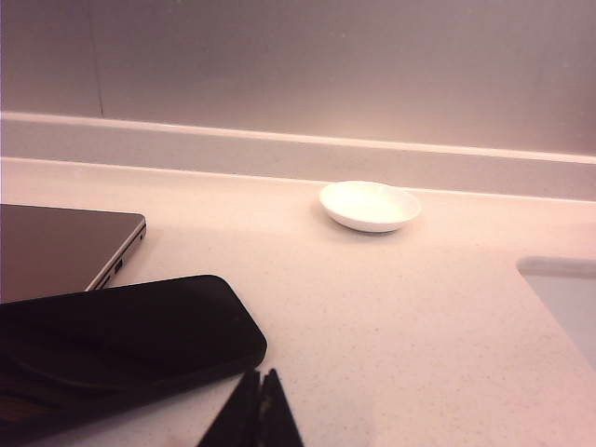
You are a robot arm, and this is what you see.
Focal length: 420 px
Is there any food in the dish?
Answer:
No, none is visible.
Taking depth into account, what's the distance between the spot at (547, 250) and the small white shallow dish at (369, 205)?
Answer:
Approximately 174 mm.
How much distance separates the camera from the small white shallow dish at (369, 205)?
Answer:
Approximately 450 mm.
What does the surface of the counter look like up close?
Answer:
It is pale with fine speckles.
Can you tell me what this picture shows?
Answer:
A pale countertop holds a shallow white dish, a dark laptop-like device and a flat black object resembling a phone, with part of a sink-like recess at the right and a dark gripper tip at the bottom.
